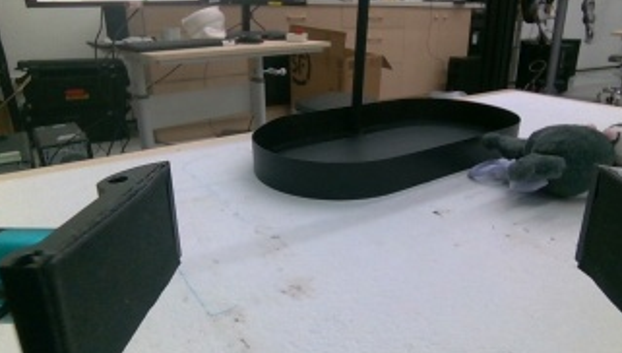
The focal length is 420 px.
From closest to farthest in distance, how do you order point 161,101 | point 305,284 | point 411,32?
point 305,284
point 161,101
point 411,32

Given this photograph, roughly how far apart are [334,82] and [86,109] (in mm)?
1405

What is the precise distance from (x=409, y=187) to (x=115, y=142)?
255.4 cm

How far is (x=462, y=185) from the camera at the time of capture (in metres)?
0.340

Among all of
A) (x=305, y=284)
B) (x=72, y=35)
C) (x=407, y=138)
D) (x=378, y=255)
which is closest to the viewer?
(x=305, y=284)

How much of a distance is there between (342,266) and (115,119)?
8.383ft

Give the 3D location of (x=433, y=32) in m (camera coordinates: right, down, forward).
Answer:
(0.949, -1.121, 3.164)

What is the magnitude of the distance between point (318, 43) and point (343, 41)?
539mm

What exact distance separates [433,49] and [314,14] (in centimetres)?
116.6

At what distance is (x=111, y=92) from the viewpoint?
2413 millimetres

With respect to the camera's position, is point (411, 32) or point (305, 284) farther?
point (411, 32)

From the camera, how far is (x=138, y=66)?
1.670 m

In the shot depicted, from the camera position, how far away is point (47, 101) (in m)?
2.329

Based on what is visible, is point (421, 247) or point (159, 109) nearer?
point (421, 247)

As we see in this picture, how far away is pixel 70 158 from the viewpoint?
5.014 ft

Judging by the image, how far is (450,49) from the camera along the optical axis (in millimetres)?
3319

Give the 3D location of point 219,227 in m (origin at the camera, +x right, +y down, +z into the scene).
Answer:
(-0.059, 0.034, 0.283)

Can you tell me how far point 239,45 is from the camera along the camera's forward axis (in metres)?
1.587

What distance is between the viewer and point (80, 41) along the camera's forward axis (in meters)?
2.619

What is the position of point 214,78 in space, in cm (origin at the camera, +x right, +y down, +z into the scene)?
(-50.3, -51.3, 220.9)

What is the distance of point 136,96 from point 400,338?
1764mm

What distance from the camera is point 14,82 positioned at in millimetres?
2333

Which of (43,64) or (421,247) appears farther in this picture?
(43,64)
